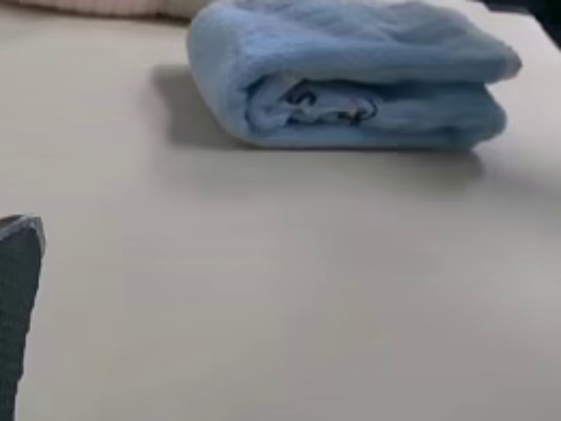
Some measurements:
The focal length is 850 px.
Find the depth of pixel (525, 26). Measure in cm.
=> Depth: 68.2 cm.
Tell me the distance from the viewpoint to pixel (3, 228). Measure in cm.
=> Approximately 9.0 cm.
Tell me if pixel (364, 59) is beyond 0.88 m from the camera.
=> no
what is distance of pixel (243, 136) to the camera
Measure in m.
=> Looks like 0.398 m.
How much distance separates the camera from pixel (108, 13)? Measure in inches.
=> 22.6 in or so.
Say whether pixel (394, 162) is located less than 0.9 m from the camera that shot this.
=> yes
